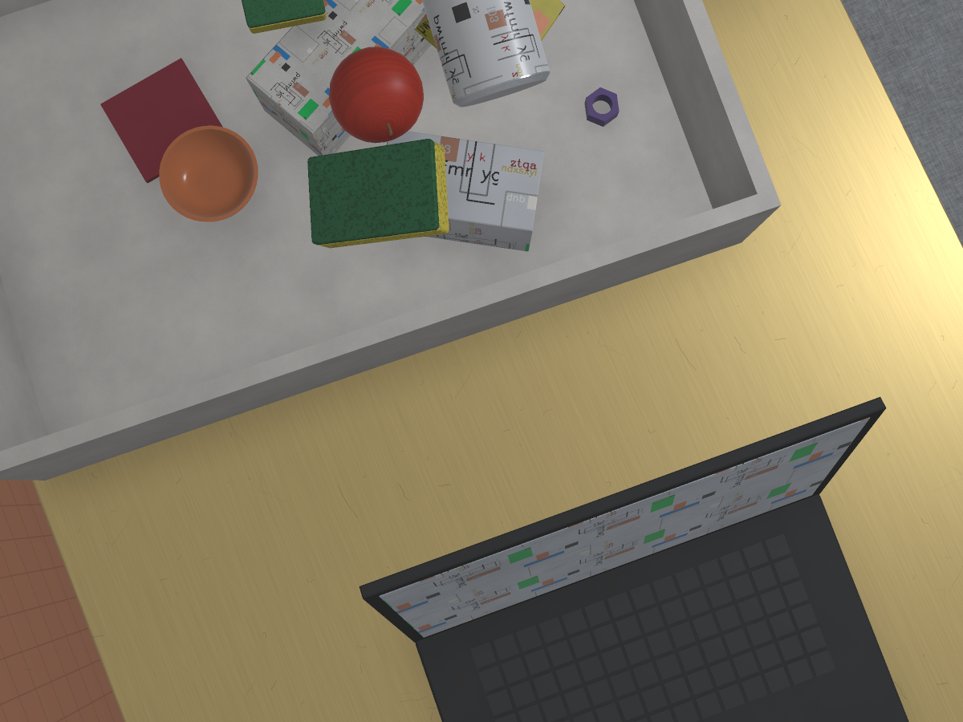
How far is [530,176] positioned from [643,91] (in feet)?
0.507

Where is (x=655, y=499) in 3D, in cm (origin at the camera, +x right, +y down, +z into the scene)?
(10.9, 8.7, 67.7)

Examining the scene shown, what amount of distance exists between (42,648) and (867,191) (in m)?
0.792

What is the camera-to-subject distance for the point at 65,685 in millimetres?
926

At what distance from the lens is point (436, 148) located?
786 mm

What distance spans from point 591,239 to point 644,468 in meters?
0.193

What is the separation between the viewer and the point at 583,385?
2.893 ft

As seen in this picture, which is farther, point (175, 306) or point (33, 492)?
point (33, 492)

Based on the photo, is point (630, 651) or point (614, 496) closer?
point (614, 496)

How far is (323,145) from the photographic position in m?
0.866

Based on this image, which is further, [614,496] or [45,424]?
[45,424]

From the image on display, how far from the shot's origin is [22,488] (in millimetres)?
1012

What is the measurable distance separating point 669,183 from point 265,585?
46.5 cm

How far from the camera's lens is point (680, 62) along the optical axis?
0.848 m

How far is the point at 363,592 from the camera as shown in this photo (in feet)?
2.147

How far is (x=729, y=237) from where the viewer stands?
84.2 cm

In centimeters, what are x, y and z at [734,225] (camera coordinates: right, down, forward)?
(18.6, -10.0, 79.6)
